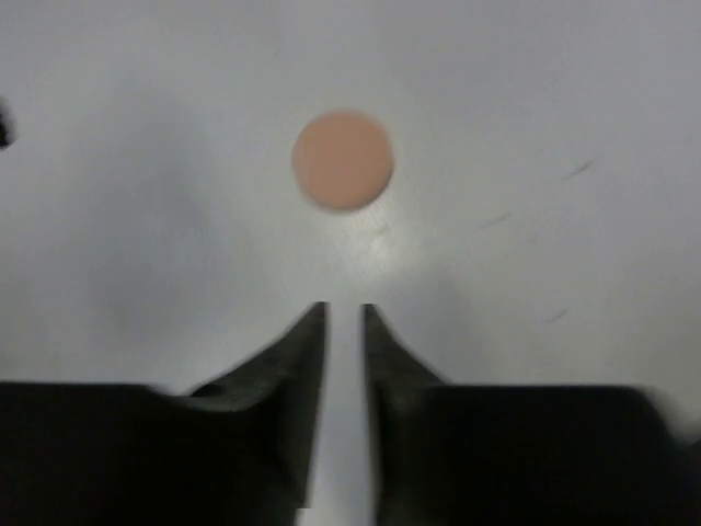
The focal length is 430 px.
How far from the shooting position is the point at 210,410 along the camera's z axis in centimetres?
4.2

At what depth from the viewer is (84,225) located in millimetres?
272

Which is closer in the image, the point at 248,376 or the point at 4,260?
the point at 248,376

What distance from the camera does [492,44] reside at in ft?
0.833

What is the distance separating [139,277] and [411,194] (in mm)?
175

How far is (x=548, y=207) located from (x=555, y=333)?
0.071m

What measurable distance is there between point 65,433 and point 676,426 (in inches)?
11.35

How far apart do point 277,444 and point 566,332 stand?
21.7 cm

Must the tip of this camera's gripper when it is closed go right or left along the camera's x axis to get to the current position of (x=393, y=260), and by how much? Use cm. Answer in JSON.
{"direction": "right", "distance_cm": 2.5}

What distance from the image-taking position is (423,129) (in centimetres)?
25.5

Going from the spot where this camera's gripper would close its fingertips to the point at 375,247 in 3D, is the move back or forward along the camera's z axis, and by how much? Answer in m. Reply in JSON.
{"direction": "forward", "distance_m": 0.104}

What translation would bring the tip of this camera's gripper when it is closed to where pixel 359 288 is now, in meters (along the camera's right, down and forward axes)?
(0.006, -0.002, 0.103)

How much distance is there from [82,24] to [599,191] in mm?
343

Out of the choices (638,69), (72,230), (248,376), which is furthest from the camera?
(72,230)

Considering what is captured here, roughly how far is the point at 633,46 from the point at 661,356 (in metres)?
0.177

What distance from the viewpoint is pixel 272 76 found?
26.6cm

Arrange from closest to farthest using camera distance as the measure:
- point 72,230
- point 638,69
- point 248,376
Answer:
point 248,376
point 638,69
point 72,230

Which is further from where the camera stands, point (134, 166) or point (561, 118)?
point (134, 166)

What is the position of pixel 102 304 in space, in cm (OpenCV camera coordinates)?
(-16.1, 2.8, 26.7)

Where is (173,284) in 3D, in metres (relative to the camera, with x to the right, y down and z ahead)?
(-0.115, 0.015, 0.263)

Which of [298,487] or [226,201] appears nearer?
[298,487]

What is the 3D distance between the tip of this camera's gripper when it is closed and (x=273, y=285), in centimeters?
11.7

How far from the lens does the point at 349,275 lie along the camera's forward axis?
25.3 centimetres

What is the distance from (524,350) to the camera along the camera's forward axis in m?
0.241

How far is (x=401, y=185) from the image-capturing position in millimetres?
253

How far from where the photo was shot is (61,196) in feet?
0.901

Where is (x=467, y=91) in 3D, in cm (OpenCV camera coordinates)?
(6.3, -10.0, 25.4)
